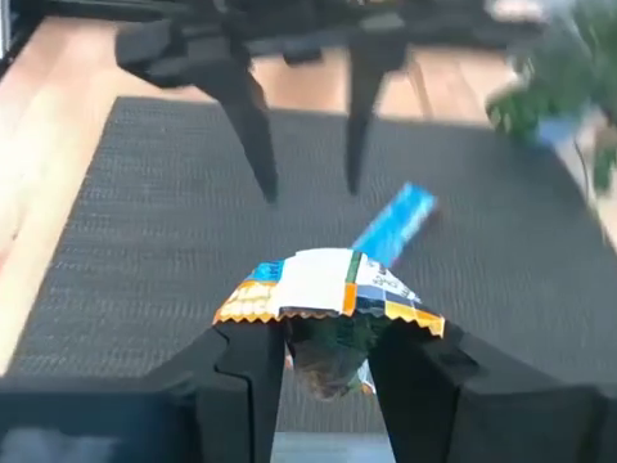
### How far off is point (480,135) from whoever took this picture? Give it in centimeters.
roughly 48.6 cm

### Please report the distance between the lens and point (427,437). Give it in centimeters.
roughly 7.1 cm

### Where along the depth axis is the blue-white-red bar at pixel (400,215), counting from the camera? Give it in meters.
roughly 0.368 m

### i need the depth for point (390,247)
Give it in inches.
roughly 13.7 in

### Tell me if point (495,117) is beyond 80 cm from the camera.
no

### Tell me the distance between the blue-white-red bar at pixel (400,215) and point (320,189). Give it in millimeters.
roughly 78 mm

